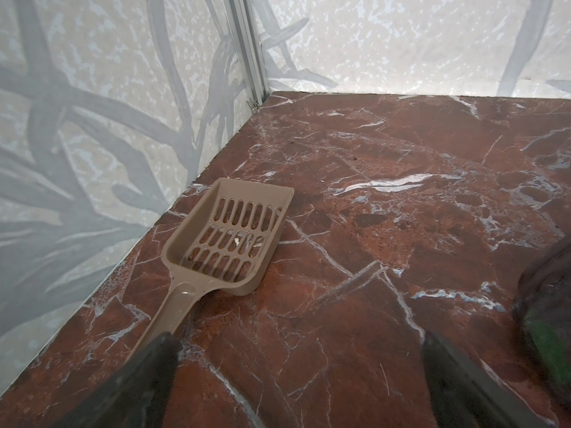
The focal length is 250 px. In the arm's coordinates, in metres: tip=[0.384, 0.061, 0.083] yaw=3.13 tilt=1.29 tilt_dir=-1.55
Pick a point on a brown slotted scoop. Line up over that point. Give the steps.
Brown slotted scoop: at (218, 249)
Going straight down, the gripper lands at: (312, 398)
Error right in the image ≈ -0.076 m
Error up in the image ≈ 0.101 m
Image right, in the arm's axes = (cos(yaw), sin(yaw)) = (cos(3.13), sin(3.13)) = (-1.000, 0.012)
Image up, in the arm's axes = (-sin(yaw), cos(yaw)) = (-0.012, -1.000)
Move = error right × image right + error up × image up = -0.076 × (-1.000, 0.012) + 0.101 × (-0.012, -1.000) = (0.075, -0.102) m
Target = tip + move = (0.384, 0.061) + (0.075, -0.102) = (0.459, -0.041) m
Length of the move = √(0.075² + (-0.102)²) = 0.127 m
Lined up to begin with (within 0.02 m)? 0.127 ≥ 0.02, so no
